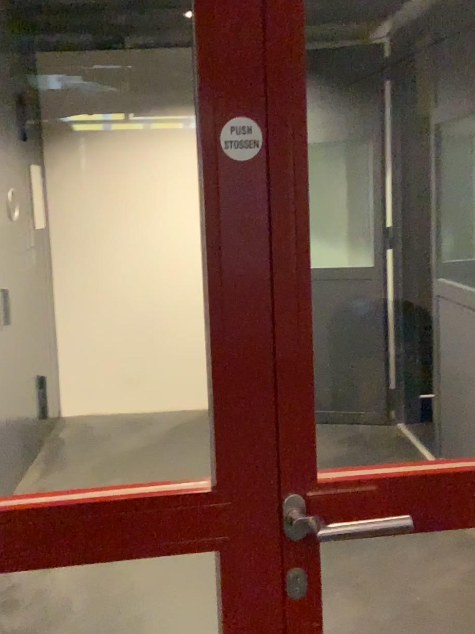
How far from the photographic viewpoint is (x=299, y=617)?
1.24 meters

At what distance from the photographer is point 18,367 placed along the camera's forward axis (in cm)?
456

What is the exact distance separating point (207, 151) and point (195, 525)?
0.53m

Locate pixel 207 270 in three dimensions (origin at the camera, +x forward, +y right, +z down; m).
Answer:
(1.15, -0.04, -0.06)

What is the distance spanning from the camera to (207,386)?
1157mm

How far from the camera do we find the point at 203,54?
1104 millimetres

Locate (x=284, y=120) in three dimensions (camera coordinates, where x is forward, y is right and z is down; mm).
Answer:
(1123, 65, -271)

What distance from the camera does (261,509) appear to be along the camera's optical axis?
1.20 m

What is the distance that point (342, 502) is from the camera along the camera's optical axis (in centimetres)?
122

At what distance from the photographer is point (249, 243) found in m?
1.14

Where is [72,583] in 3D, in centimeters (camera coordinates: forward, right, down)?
(335, -67, 108)

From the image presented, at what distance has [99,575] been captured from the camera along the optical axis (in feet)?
11.3

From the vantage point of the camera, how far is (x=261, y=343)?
3.80ft

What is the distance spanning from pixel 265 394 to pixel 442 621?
2.12m
